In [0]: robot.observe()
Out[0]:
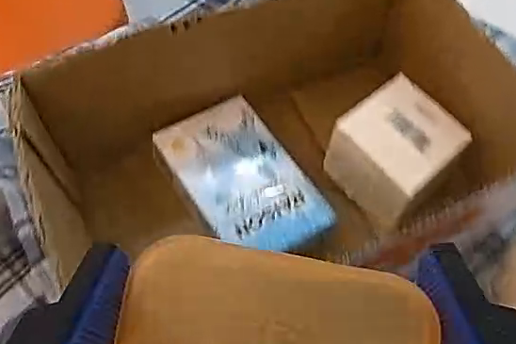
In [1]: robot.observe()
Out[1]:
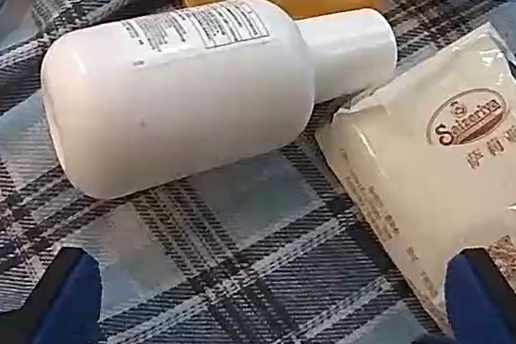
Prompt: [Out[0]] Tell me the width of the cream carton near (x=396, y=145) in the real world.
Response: 6.5 cm

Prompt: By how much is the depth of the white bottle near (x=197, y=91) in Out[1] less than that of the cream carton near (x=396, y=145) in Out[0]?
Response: 14.7 cm

